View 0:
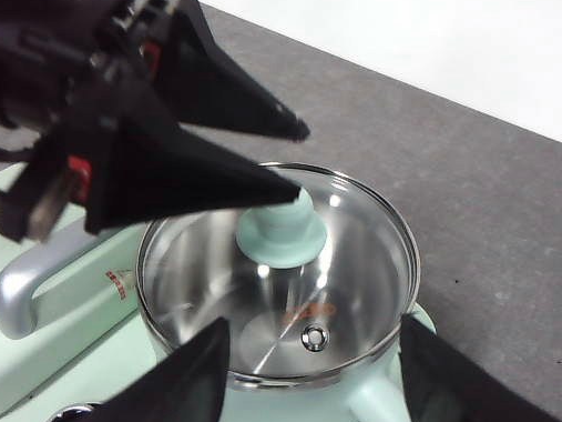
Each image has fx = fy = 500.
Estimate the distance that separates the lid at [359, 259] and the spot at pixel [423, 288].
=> 6.4 inches
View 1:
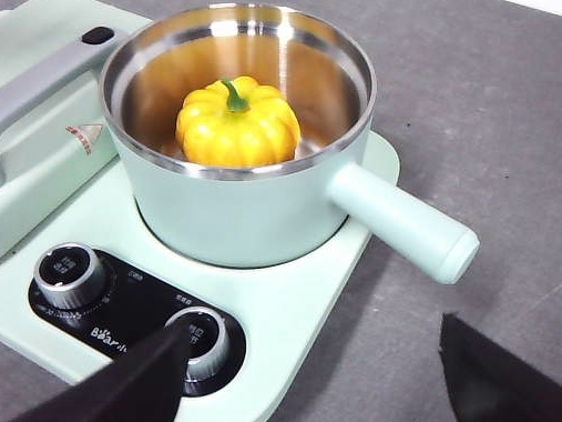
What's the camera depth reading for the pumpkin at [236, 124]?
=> 12.6 inches
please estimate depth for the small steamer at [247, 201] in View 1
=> 10.3 inches
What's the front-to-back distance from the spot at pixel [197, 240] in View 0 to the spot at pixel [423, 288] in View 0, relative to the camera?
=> 4.7 inches
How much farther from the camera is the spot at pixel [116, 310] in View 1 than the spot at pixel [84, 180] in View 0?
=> 3.8 inches
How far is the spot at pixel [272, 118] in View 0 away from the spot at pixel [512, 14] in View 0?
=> 18.3 inches
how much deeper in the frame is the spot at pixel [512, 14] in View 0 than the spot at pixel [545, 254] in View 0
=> 4.2 inches
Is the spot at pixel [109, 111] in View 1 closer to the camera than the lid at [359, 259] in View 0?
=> yep
